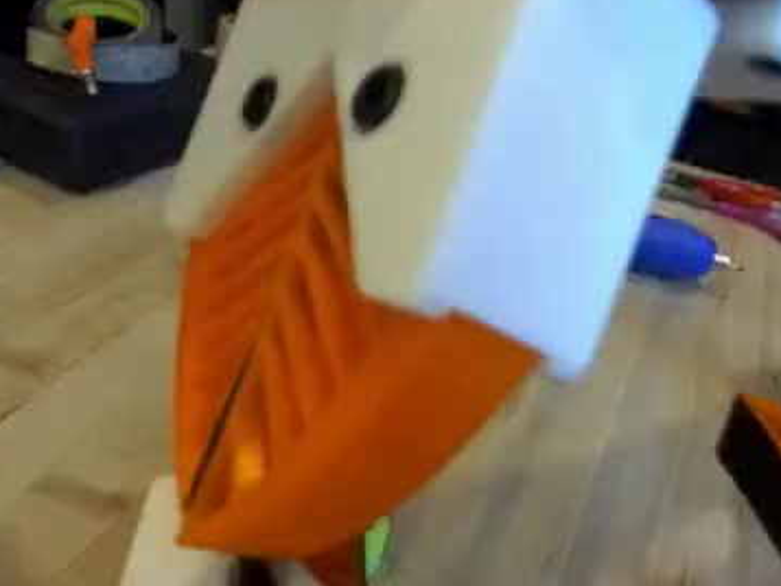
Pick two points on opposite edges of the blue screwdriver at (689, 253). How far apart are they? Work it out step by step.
Actual span ≈ 4.2 cm
Endpoints: (682, 280), (696, 227)
Span in pixels = √((696 - 682)² + (280 - 227)²) = 55 px
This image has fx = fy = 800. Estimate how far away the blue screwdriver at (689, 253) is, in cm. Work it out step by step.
Depth = focal length · actual span / span in pixels = 800 · 4.2 / 55 = 61.1 cm
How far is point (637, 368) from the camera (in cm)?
53.2
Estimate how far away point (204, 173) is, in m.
0.171
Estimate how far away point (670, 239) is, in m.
0.624
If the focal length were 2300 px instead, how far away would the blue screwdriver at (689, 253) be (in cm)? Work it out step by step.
Depth = focal length · actual span / span in pixels = 2300 · 4.2 / 55 = 175.6 cm
